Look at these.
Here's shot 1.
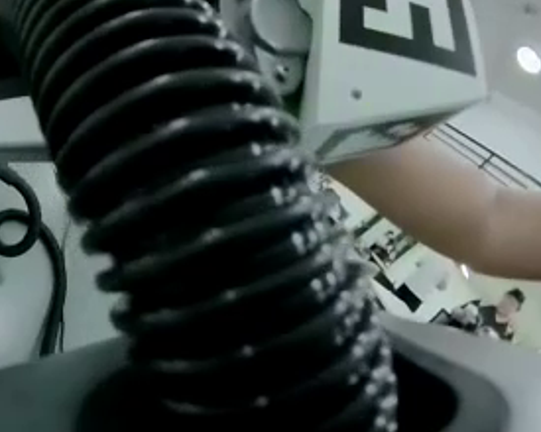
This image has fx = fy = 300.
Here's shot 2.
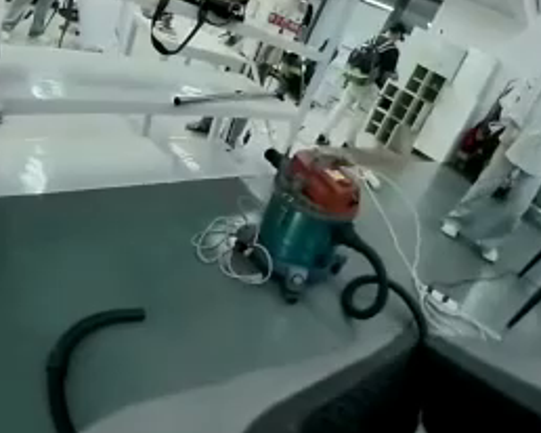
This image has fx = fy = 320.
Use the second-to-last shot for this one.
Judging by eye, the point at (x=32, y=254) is 0.87 m from the camera.
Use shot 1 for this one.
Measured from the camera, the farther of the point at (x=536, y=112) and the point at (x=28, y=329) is the point at (x=536, y=112).
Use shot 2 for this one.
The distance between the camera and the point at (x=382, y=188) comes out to 2.25 m.
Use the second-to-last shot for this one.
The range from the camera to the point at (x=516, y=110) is 4.70 m.
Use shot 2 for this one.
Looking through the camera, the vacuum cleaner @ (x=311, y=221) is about 1.05 m away.
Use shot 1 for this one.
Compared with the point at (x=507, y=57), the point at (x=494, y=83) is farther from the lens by 0.77 m.
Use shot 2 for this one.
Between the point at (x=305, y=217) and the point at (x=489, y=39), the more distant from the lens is the point at (x=489, y=39).
